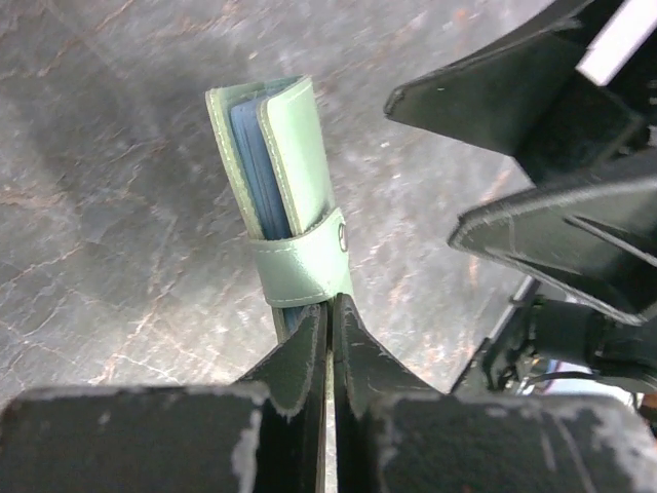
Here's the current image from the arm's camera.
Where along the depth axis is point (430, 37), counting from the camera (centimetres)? 32.6 centimetres
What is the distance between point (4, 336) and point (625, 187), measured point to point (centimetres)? 21.2 centimetres
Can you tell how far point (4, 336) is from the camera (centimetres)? 16.0 centimetres
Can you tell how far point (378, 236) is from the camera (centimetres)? 29.9 centimetres
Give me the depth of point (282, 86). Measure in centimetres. 12.7 centimetres
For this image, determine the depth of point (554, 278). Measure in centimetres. 15.1 centimetres
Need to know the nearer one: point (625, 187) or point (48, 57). point (625, 187)
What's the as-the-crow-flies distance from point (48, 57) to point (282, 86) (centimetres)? 10.0 centimetres
